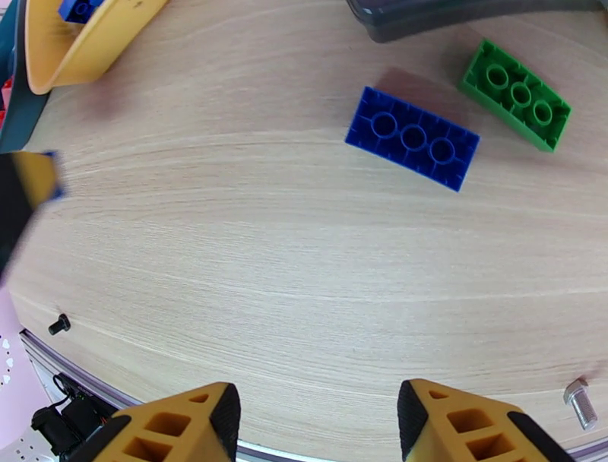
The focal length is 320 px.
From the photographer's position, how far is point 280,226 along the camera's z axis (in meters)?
0.202

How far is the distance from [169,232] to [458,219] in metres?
0.201

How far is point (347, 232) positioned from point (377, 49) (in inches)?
4.40

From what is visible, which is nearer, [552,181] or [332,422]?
[552,181]

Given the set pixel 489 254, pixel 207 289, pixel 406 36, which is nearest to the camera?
pixel 406 36

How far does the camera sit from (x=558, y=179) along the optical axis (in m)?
0.148

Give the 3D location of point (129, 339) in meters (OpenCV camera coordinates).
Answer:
(-0.193, 0.104, 0.280)

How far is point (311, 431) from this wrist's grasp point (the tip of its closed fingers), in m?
0.203

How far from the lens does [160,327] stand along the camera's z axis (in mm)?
259

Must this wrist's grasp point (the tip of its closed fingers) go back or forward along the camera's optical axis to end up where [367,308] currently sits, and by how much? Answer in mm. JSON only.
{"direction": "forward", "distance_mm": 113}

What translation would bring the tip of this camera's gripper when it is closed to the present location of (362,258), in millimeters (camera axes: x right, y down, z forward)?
(27, -37, 105)

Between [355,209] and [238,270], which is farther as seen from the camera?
[238,270]

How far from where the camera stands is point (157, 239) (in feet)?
0.757

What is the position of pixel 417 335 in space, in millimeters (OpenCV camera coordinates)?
(69, 64, 200)

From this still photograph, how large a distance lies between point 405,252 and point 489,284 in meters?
0.060

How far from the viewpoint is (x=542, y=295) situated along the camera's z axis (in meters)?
0.170

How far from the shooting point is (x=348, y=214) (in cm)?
18.9

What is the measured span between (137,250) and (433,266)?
229 millimetres

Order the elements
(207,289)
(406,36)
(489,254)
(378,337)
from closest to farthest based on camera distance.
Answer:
1. (406,36)
2. (489,254)
3. (378,337)
4. (207,289)

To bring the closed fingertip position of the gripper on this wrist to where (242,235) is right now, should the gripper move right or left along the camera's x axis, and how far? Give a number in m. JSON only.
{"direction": "left", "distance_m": 0.049}

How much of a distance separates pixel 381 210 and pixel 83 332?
38.4 cm

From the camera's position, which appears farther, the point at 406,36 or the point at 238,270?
the point at 238,270

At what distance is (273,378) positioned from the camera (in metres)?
0.240

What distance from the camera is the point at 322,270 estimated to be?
0.203 metres

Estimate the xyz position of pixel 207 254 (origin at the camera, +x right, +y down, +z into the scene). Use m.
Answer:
(-0.077, 0.010, 0.222)

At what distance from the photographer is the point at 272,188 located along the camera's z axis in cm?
19.6

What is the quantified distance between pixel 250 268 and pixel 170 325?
10.7 centimetres
